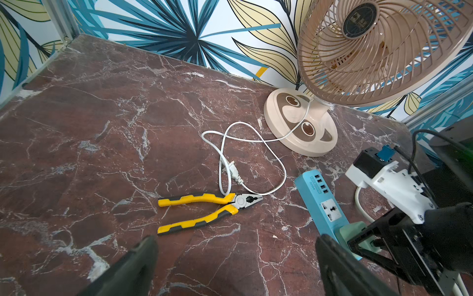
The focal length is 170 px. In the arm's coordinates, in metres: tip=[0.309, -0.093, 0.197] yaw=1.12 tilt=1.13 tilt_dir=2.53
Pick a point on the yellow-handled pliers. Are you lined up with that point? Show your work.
Yellow-handled pliers: pixel (239, 201)
Going straight down, the gripper lands at: (194, 262)
Error right in the picture: about 0.062 m
Error up in the picture: about 0.082 m
Picture right, in the arm's axes = (cos(yaw), sin(yaw)) = (cos(1.12), sin(1.12)) = (0.436, 0.900)
Picture up, in the arm's axes = (-sin(yaw), cos(yaw)) = (-0.900, 0.436)
Move = error right * picture right + error up * picture up = 0.062 * (0.436, 0.900) + 0.082 * (-0.900, 0.436) = (-0.047, 0.092) m
New position = tip + move = (0.309, -0.093) + (-0.047, 0.092) = (0.262, -0.001) m
Distance to move = sqrt((-0.047)^2 + 0.092^2) = 0.103 m
Lined up (within 0.02 m)? 0.103 >= 0.02, so no
